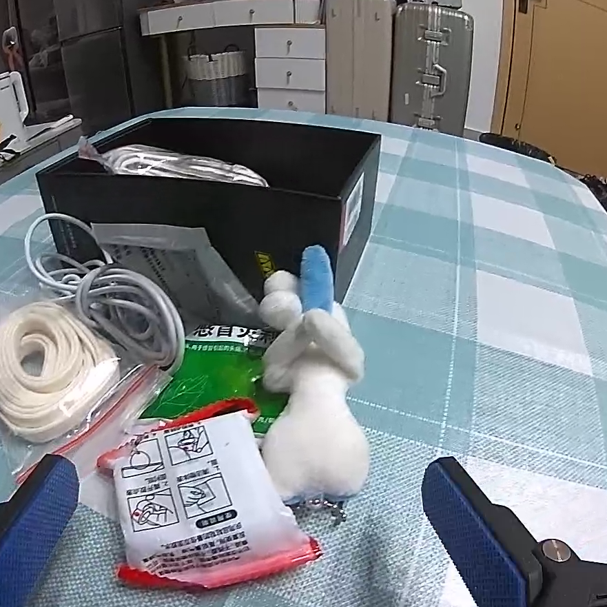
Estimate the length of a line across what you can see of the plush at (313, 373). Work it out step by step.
Real span ≈ 3.8 cm
Edges: (264, 376), (362, 372)
Span in pixels = sqrt((362 - 264)^2 + (376 - 372)^2) = 98 px
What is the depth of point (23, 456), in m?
0.16
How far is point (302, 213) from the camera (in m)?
0.17
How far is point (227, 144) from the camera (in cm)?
27.6
